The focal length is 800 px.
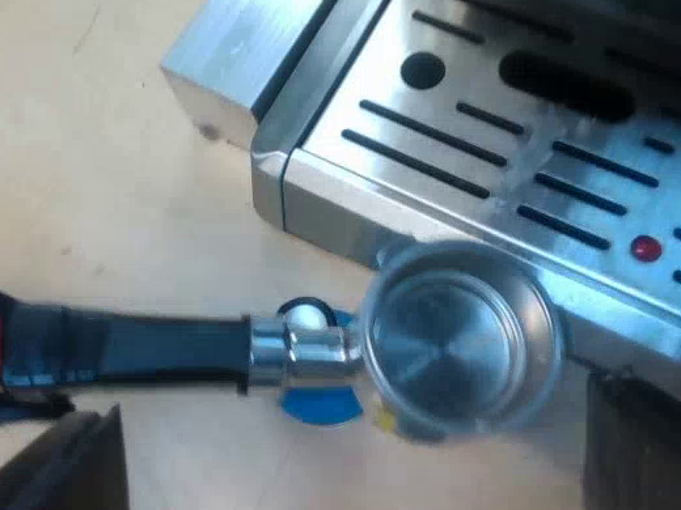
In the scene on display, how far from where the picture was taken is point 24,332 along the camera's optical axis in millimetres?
238

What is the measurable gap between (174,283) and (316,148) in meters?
0.10

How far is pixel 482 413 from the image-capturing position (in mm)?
232

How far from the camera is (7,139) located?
42.1cm

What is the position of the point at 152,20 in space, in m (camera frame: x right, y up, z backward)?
(-0.102, 0.128, -0.438)

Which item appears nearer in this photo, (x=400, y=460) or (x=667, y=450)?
(x=667, y=450)

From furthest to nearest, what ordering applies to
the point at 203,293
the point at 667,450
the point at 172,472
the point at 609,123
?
1. the point at 203,293
2. the point at 172,472
3. the point at 609,123
4. the point at 667,450

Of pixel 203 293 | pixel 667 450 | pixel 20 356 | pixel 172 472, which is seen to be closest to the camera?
pixel 667 450

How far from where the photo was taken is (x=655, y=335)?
0.29 m

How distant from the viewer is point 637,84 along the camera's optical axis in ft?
1.06

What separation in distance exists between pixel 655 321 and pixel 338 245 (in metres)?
0.13

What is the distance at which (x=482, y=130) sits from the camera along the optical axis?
1.065 ft

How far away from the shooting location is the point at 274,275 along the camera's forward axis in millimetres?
374

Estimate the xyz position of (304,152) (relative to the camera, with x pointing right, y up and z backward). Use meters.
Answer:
(-0.015, 0.043, -0.331)

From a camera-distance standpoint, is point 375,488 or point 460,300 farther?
point 375,488

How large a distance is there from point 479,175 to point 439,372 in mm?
105

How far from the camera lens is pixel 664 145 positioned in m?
0.31

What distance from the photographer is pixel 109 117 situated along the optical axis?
41.9 centimetres

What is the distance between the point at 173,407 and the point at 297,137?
132 millimetres

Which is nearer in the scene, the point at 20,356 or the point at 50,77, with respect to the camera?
the point at 20,356

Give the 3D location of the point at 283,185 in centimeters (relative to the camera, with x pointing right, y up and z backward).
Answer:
(-2.4, 3.0, -33.6)

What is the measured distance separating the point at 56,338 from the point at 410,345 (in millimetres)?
105

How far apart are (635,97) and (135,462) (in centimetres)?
25.9
